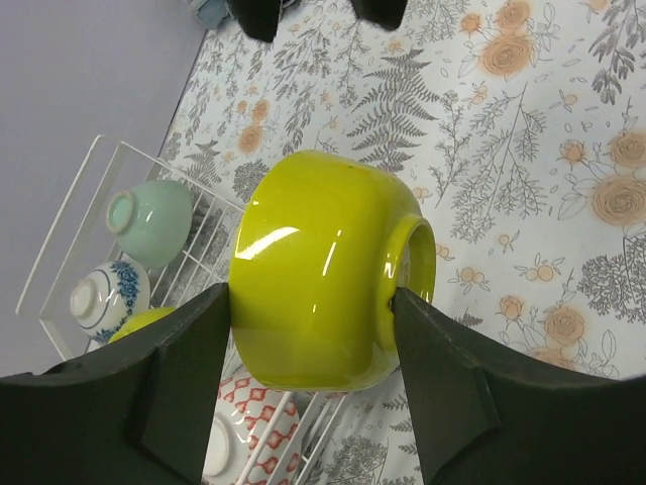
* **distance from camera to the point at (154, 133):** 64.7 centimeters
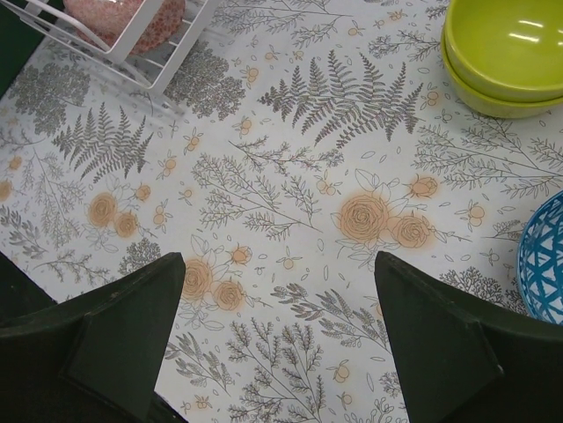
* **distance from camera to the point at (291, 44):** 35.9 centimeters
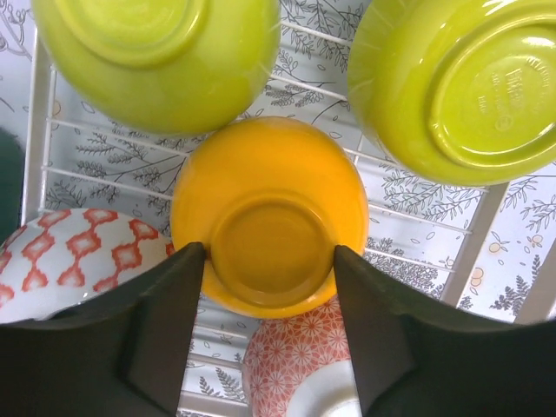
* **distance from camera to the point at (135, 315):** 7.9 centimeters
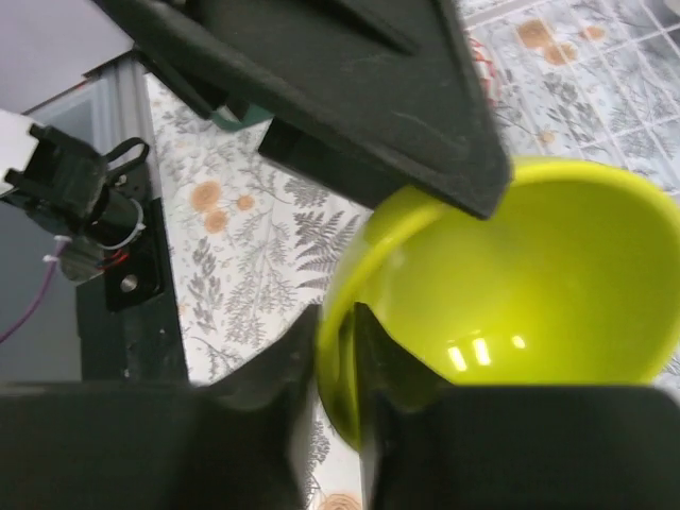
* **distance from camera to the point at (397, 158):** 8.3 centimeters
